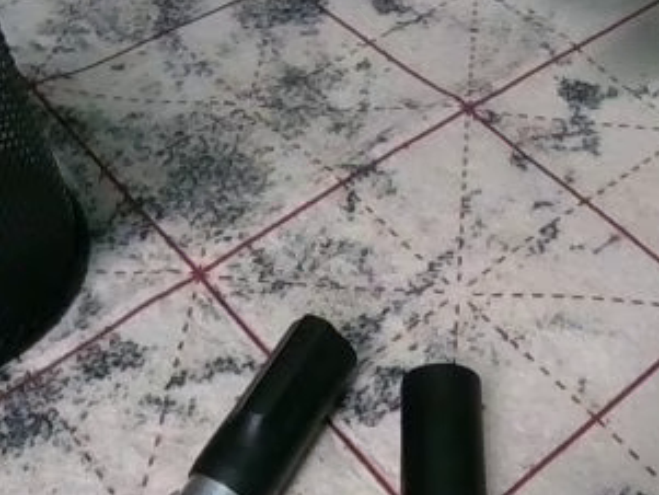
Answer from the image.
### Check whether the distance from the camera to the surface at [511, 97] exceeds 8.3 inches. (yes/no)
Yes

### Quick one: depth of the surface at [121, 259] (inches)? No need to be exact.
10 inches

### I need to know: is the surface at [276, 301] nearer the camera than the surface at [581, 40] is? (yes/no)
Yes

